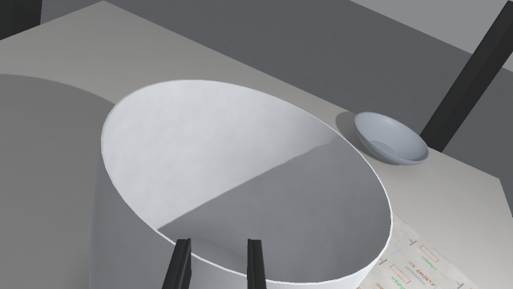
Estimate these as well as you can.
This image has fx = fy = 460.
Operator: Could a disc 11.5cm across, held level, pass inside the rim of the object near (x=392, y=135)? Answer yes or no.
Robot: yes
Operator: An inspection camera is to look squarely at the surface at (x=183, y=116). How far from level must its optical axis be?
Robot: ~3°
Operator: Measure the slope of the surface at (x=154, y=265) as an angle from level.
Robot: ~89°
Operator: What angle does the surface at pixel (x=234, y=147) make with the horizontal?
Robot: ~85°
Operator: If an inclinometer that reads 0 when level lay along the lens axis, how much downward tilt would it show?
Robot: ~32°
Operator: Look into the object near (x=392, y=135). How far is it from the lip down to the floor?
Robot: ~4.0cm
